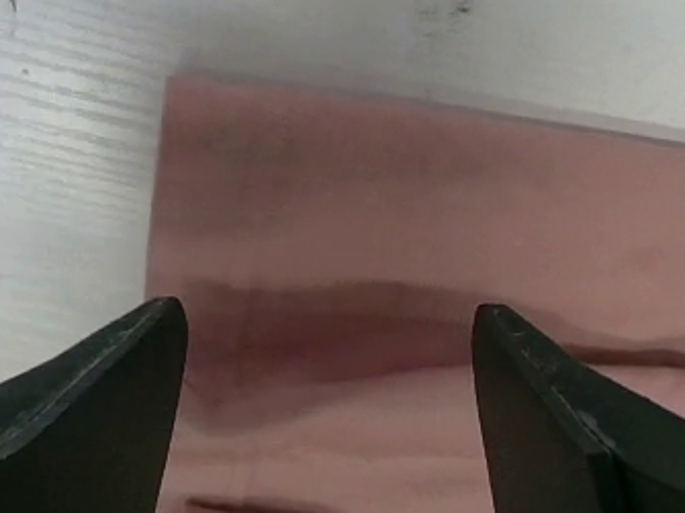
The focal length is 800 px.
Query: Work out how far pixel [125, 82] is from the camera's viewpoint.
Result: 0.174 metres.
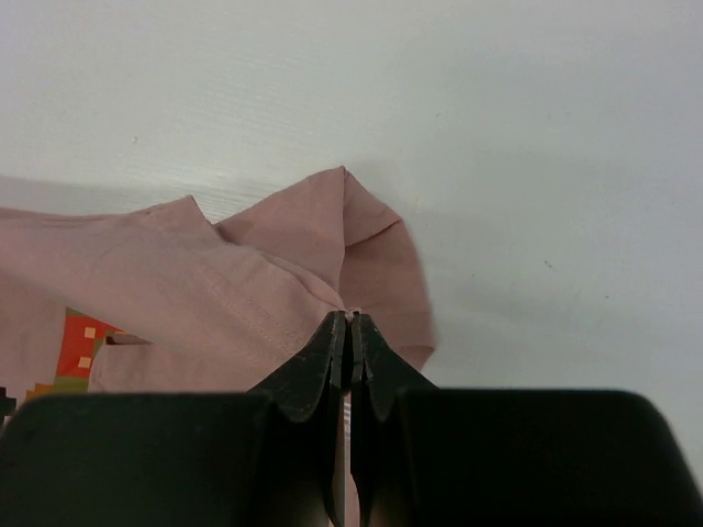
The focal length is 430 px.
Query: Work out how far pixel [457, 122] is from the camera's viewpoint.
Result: 0.302 metres.
